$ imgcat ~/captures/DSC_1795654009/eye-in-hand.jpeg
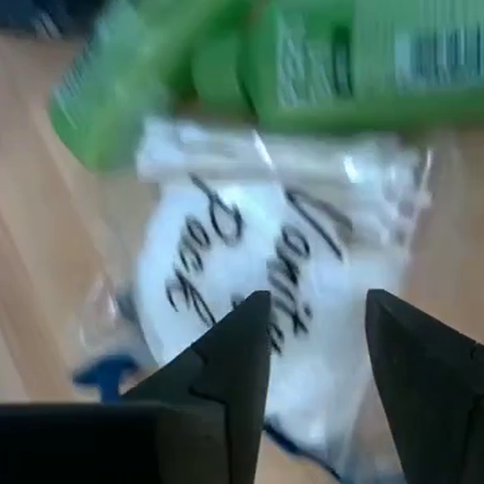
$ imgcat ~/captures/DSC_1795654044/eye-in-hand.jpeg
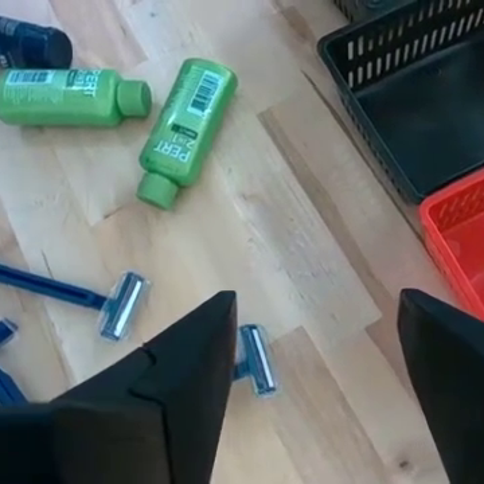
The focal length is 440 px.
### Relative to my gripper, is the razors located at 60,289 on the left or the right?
left

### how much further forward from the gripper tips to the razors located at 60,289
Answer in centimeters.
14.3 centimeters

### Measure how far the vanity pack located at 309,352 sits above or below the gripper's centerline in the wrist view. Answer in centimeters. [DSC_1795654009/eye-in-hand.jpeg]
down: 1.1 centimeters

